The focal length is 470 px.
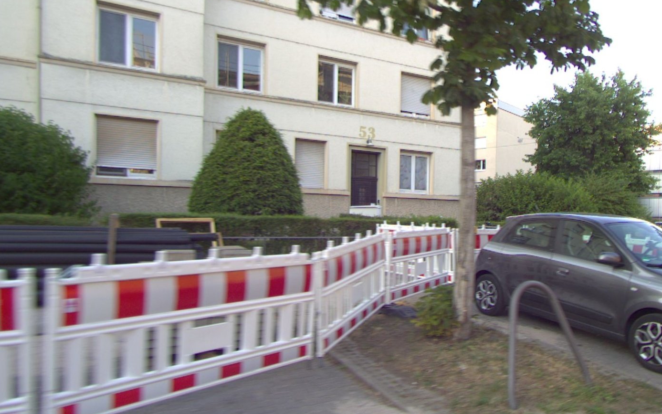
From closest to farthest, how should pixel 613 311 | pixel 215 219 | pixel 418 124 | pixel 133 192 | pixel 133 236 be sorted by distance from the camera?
pixel 613 311
pixel 133 236
pixel 215 219
pixel 133 192
pixel 418 124

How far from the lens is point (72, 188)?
12.1 meters

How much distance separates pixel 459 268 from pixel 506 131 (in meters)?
59.5

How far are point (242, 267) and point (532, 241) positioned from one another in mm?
4236

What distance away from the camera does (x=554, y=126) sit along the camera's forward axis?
95.1 ft

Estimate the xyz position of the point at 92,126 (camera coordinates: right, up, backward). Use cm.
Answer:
(-660, 213, -1393)

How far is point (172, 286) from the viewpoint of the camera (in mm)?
3521

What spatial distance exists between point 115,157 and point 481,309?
11457 millimetres

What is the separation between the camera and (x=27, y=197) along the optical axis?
1052 cm

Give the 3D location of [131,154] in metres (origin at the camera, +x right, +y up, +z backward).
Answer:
(-5.72, 1.43, -14.30)

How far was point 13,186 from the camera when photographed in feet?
33.1

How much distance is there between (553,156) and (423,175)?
14.3 metres

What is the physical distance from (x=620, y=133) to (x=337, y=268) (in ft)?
99.0

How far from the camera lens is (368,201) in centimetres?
1852

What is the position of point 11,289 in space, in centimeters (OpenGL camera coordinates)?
(-185, -47, -293)

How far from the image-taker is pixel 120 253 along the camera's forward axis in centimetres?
690

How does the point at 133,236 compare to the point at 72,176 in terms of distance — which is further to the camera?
the point at 72,176

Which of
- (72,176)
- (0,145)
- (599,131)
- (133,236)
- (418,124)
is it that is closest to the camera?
(133,236)

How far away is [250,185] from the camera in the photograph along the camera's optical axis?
1077 centimetres

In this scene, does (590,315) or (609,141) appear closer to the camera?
(590,315)

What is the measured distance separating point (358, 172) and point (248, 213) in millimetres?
9493

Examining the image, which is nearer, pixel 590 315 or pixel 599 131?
pixel 590 315

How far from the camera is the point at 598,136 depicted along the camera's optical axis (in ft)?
94.4
